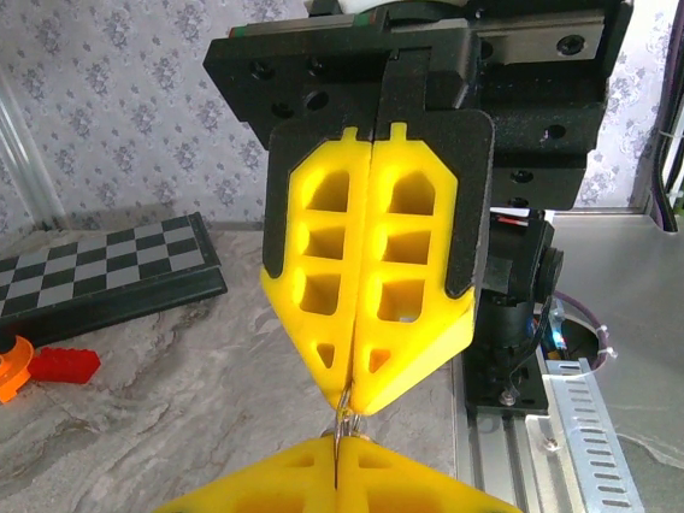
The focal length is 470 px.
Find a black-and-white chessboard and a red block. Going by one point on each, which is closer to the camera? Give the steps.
Black-and-white chessboard: pixel (71, 289), depth ≈ 57.5 cm
Red block: pixel (60, 366), depth ≈ 49.6 cm
Compare the depths: 49.6 < 57.5
Answer: red block
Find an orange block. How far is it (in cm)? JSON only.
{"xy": [4, 382], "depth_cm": 48.3}
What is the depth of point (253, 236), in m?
0.734
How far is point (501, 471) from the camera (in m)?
0.370
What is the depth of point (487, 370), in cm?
44.1
